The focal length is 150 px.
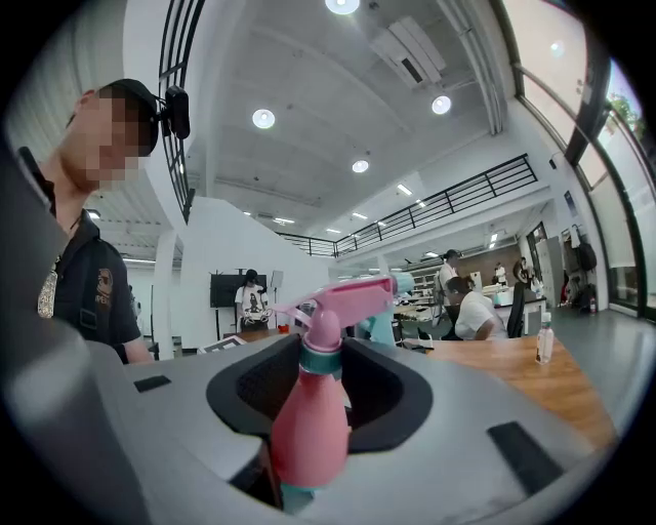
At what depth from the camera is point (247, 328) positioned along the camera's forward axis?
6.785 ft

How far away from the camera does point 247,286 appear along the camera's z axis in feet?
7.528

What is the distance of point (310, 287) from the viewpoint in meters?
4.213

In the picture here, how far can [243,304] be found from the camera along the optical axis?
2157 mm

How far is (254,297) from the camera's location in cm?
225.8

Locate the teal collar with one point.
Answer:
[319,358]
